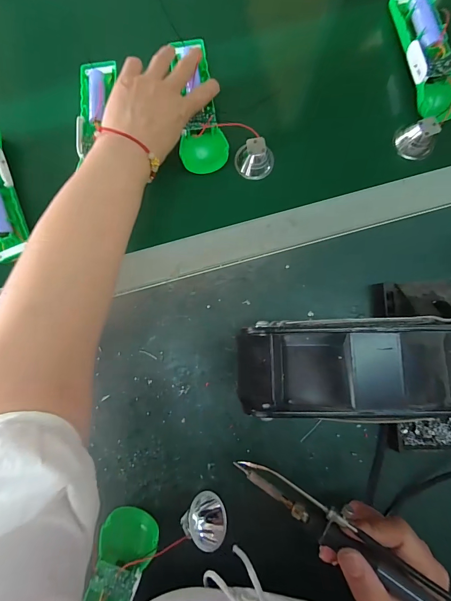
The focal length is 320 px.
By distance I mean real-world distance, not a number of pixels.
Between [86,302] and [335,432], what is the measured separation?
0.864 feet

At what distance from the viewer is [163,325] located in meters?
0.33

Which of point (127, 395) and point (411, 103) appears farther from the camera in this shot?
point (411, 103)

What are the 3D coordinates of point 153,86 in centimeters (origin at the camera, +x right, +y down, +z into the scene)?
(-6.7, -19.7, 28.8)

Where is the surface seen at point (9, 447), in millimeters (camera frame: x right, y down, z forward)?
(-96, 65, 135)

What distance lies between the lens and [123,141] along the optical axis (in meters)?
0.26

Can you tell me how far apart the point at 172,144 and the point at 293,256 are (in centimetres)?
16.7

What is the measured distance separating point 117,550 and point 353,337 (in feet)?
0.93

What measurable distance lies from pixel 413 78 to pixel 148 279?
0.35 m

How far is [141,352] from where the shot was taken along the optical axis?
325 millimetres

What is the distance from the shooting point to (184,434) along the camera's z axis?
0.32 metres

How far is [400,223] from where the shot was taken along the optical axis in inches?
13.19

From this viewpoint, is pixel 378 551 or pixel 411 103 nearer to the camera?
pixel 378 551

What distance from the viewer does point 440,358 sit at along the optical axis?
20.8 cm

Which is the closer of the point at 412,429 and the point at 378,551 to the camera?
the point at 378,551

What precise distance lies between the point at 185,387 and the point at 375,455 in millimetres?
193

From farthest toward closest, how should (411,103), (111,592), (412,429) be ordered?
(411,103), (412,429), (111,592)

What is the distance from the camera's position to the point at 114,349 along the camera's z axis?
32.4 cm

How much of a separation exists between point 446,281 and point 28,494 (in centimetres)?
37.8

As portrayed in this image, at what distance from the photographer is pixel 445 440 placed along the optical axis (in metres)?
0.31

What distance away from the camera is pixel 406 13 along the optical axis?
1.157 ft

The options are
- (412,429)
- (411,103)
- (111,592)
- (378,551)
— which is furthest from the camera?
(411,103)

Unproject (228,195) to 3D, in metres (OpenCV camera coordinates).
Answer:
(0.002, -0.157, 0.481)
